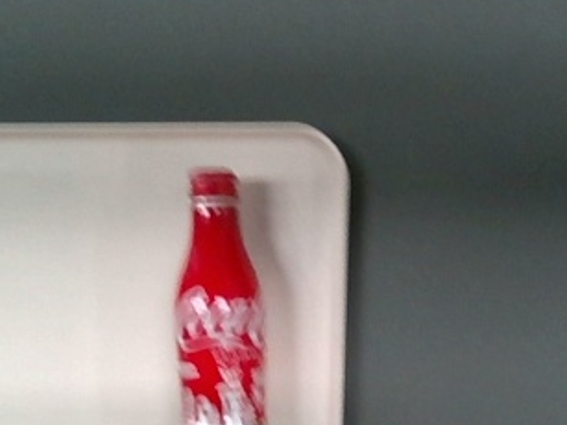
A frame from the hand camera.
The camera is 17.7 inches above the tabletop.
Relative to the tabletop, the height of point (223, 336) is 1.6 inches.
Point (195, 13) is 0.0 inches above the tabletop.
